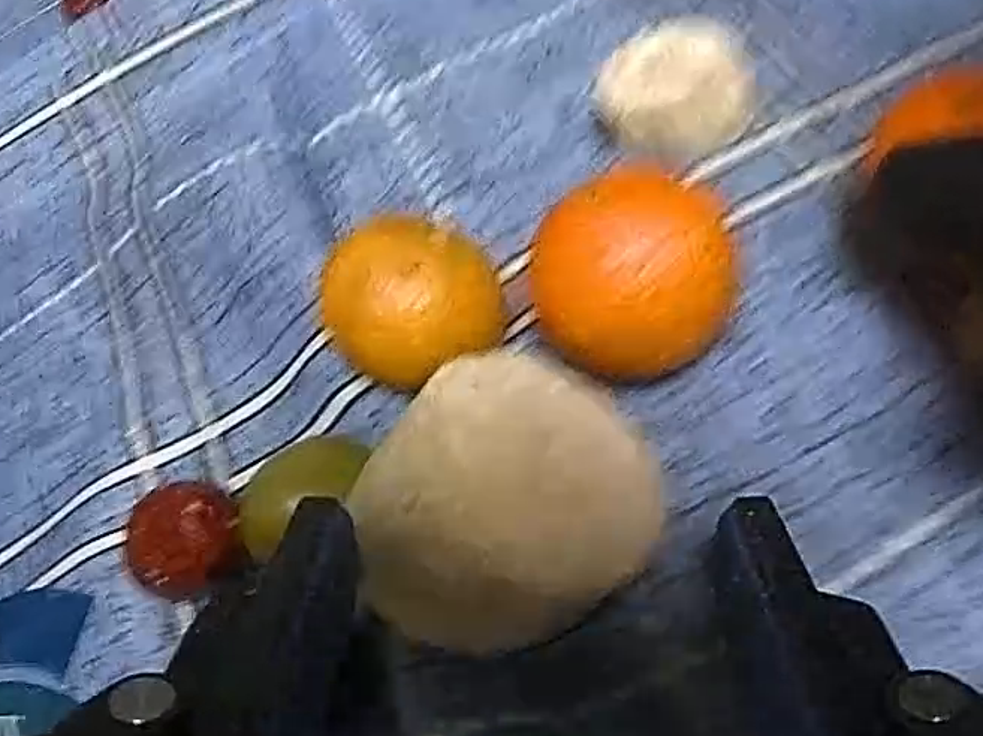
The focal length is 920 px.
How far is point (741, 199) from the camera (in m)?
0.174
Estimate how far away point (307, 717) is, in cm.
8.3
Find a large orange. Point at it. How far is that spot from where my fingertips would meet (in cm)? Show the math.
Where the fingertips would meet: pixel (533, 519), depth ≈ 13.1 cm
Large orange: pixel (635, 267), depth ≈ 13.8 cm
Ahead = object depth - fingertip depth = 13.8 - 13.1 = 0.7 cm
Right of the fingertips ≈ 1.5 cm
Down from the fingertips ≈ -3.7 cm
Distance = sqrt(ahead^2 + right^2 + down^2) = sqrt(0.7^2 + 1.5^2 + (-3.7)^2) = 4.1 cm
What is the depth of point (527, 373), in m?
0.126
